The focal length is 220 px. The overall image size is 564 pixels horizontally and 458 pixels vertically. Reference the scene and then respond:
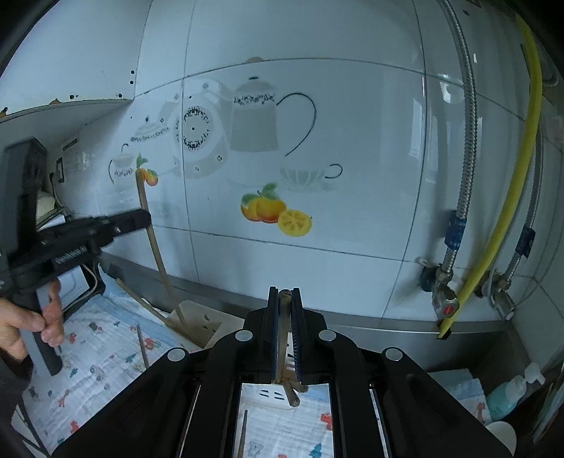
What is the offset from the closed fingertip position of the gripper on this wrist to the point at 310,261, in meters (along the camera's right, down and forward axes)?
(0.040, -0.006, 0.173)

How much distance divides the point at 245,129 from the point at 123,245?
0.41 metres

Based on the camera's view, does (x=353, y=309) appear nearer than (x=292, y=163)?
No

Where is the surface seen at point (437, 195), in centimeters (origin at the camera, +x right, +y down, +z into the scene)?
(19.6, -5.6, 21.6)

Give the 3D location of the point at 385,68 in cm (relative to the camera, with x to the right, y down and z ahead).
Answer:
(12.2, -20.0, 17.2)

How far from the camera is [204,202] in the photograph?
0.31 meters

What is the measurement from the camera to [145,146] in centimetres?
29.7

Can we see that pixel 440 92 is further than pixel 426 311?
No

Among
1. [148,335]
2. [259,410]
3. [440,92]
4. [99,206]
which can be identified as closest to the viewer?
[440,92]

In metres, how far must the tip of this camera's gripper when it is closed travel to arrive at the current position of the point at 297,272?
0.19

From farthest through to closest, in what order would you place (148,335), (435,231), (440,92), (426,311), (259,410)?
(148,335), (426,311), (259,410), (435,231), (440,92)

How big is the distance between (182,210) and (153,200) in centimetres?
7.0

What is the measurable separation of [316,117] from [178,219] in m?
0.27

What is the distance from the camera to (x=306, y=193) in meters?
0.27

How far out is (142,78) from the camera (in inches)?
9.53

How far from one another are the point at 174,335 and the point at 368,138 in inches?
13.64

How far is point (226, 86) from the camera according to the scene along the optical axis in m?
0.23

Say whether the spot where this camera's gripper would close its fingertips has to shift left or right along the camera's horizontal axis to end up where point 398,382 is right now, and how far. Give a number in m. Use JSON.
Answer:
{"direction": "right", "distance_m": 0.036}

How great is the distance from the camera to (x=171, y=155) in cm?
29.1

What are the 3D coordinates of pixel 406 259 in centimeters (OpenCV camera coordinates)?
(17.1, 2.6, 26.1)

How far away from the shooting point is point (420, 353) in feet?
0.95

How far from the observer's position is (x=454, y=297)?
0.19 metres

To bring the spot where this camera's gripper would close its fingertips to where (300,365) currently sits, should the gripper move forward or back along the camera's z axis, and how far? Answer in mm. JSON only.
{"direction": "back", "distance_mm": 60}

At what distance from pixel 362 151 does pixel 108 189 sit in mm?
504

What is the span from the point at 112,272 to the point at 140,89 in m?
0.46

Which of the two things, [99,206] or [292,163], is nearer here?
[292,163]

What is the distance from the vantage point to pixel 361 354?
68 millimetres
